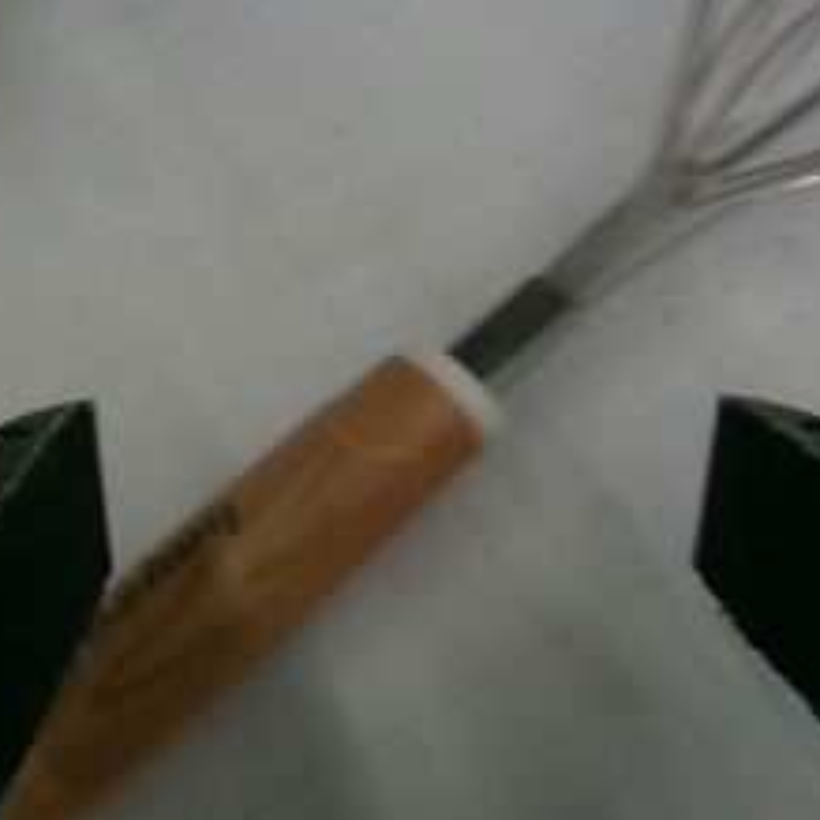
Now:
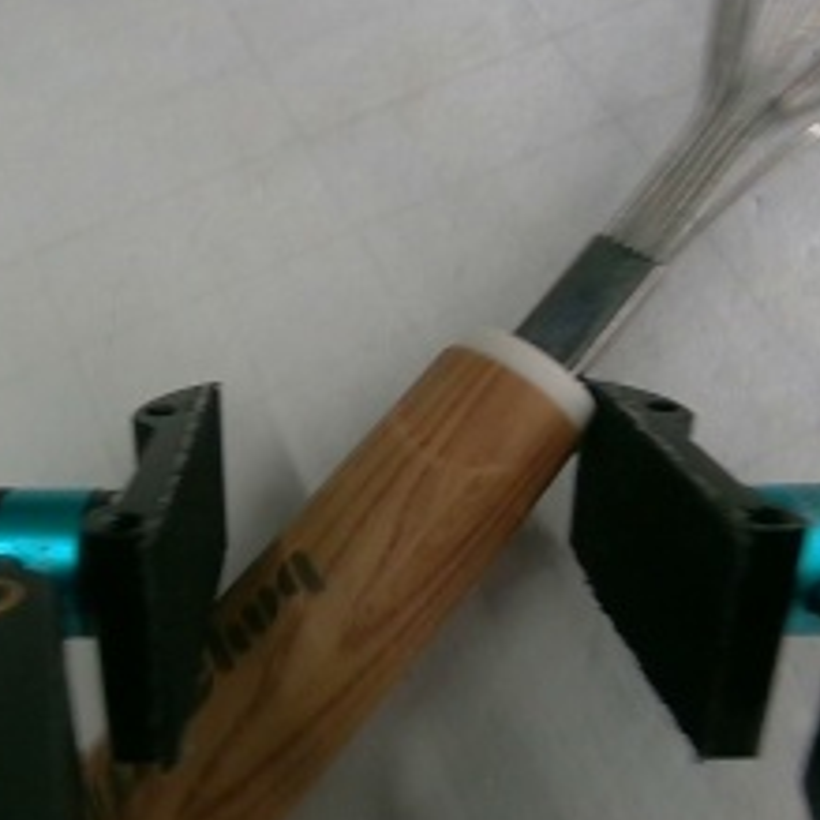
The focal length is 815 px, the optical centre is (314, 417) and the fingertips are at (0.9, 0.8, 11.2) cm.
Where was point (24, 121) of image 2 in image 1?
[58, 275]
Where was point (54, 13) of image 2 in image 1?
[82, 181]
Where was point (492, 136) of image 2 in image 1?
[471, 253]
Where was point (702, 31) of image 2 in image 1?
[652, 142]
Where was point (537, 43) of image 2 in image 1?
[505, 168]
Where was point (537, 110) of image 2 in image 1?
[510, 226]
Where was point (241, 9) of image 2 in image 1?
[244, 164]
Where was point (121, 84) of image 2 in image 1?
[142, 235]
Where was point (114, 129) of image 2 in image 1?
[136, 274]
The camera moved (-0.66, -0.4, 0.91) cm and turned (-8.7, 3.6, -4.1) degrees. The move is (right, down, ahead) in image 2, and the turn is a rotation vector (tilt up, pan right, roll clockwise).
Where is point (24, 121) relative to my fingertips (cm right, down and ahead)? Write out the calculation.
In image 1: (58, 275)
Lens distortion: small
With the camera's turn undone = (58, 275) rotated by (8.7, -3.6, 4.1) degrees = (5, 117)
Shift in x = 5 - 24 = -19 px
Pixels from centre = 5 - 314 = -309 px
Depth = (focal length * move right - pixels from centre * move ahead) / shift = (815 * (-0.66) - (-309) * 0.91) / (-19) = (-537.9 - (-281.19)) / (-19) = -256.71 / (-19) = 13.5 cm
Right of the camera = (x - centre x) * depth / focal length = (24 - 314) * 13.5 / 815 = -4.8 cm
Down from the camera = (y - centre y) * depth / focal length = (121 - 417) * 13.5 / 815 = -4.9 cm
From the fingertips = (right, down, depth) - fingertips = (-4.8, -4.9, 13.5) - (0.9, 0.8, 11.2) = (-5.7, -5.7, 2.3) cm
Between the fingers? no
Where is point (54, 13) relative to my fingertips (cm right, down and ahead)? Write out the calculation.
In image 1: (82, 181)
Lens distortion: small, but the shift is too small to rely on once the turn is undone
Depth by eye: about 14.8 cm
Right of the camera = (x - centre x) * depth / focal length = (54 - 314) * 14.8 / 815 = -4.7 cm
Down from the camera = (y - centre y) * depth / focal length = (13 - 417) * 14.8 / 815 = -7.3 cm
From the fingertips = (right, down, depth) - fingertips = (-4.7, -7.3, 14.8) - (0.9, 0.8, 11.2) = (-5.6, -8.1, 3.6) cm
Between the fingers? no
